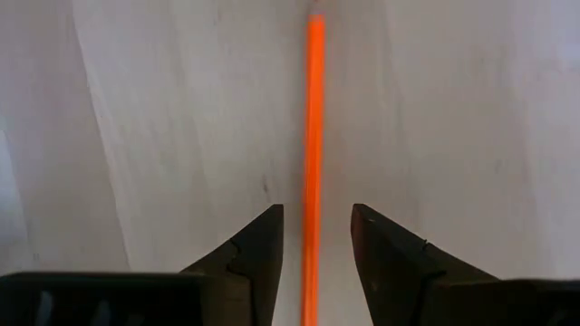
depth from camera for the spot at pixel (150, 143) ~13.9 centimetres
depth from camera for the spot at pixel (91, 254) ~14.4 centimetres
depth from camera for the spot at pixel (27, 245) ~14.6 centimetres
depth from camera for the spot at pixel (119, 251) ~14.3 centimetres
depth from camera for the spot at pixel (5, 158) ~14.4 centimetres
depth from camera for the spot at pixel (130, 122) ~13.9 centimetres
